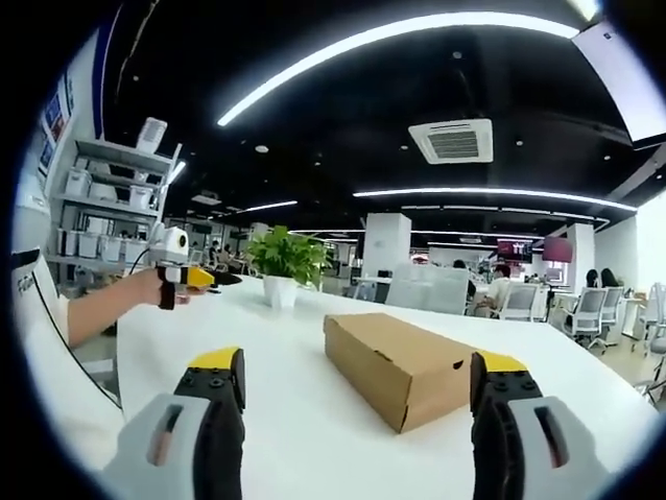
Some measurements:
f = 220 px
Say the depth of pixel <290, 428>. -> 0.20 m.
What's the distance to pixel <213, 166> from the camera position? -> 3.71 m.
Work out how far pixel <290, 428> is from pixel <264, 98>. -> 2.84 m.
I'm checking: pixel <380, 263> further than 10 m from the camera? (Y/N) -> N.
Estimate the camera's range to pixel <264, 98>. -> 2.06 m.
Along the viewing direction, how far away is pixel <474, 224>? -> 4.86 m.
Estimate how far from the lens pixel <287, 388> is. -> 0.29 m.
